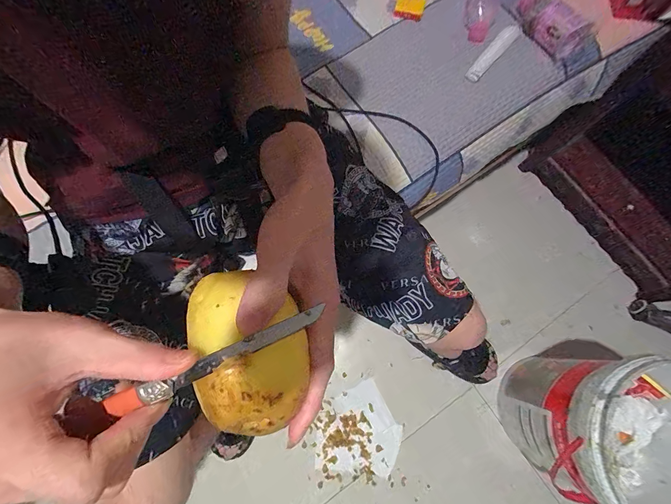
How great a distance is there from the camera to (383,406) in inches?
34.38

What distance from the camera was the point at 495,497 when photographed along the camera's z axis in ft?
2.688

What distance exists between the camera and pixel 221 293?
0.615ft

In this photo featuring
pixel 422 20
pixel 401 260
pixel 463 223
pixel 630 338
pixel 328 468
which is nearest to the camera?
pixel 401 260

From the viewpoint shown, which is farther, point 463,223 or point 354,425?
point 463,223

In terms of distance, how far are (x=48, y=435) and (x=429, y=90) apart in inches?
28.00

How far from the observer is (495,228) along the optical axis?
128.2 centimetres

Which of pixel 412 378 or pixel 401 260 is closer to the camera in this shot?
pixel 401 260

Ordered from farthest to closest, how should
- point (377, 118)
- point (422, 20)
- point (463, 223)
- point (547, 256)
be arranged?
point (463, 223) > point (547, 256) > point (422, 20) > point (377, 118)

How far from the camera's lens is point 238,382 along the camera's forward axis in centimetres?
16.5

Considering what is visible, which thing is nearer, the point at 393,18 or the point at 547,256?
the point at 393,18

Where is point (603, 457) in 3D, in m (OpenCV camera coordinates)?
(0.443, 0.338, 0.519)

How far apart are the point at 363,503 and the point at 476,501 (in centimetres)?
29.3

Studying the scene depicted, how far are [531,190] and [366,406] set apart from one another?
92.1 cm

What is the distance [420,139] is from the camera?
59.8 cm

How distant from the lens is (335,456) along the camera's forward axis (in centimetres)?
84.0

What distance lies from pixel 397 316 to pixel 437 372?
0.555m

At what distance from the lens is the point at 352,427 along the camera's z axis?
856 mm

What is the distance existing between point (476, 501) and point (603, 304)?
0.720 m

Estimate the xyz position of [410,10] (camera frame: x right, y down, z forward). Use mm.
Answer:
(157, -506, 658)

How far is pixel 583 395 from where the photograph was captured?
1.867ft

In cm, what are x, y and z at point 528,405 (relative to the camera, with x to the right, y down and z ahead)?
(45.3, 36.0, 74.0)

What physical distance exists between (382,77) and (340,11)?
0.198m
